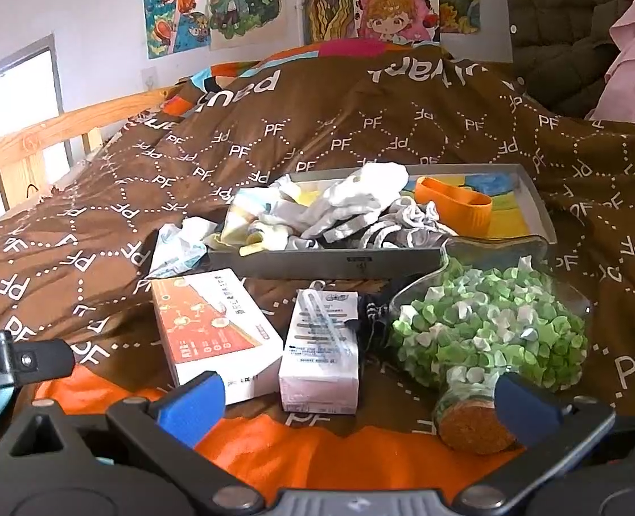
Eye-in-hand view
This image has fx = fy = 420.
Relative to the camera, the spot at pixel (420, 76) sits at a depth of 0.732m.
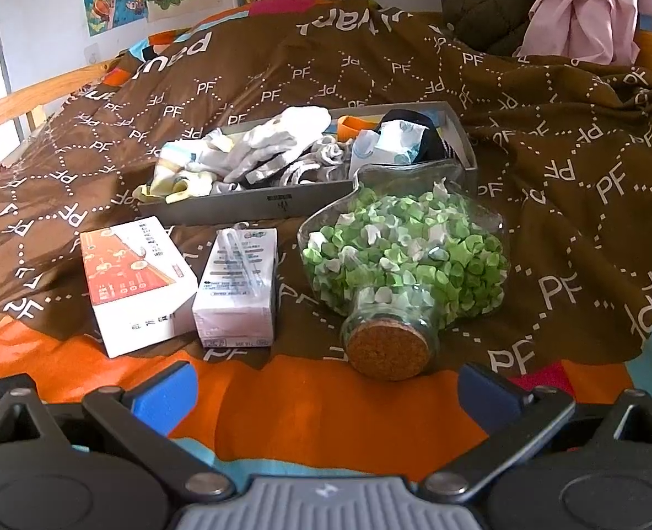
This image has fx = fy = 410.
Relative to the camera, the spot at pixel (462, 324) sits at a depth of 0.248m.
